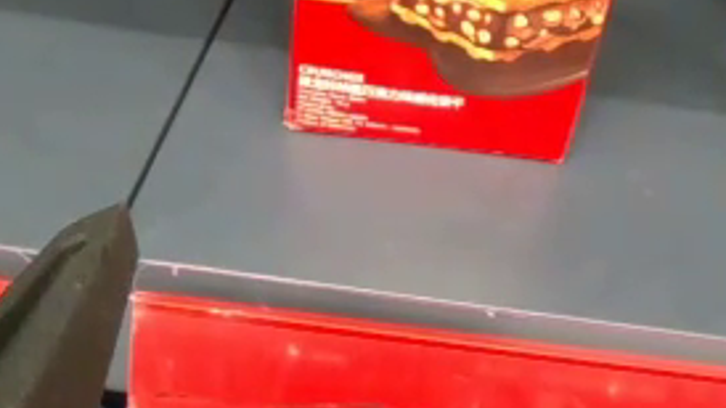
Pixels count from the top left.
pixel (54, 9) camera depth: 0.370 m
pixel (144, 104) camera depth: 0.320 m
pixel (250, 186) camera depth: 0.289 m
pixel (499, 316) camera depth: 0.253 m
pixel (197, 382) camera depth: 0.255 m
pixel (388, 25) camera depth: 0.298 m
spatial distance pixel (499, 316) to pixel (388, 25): 0.109 m
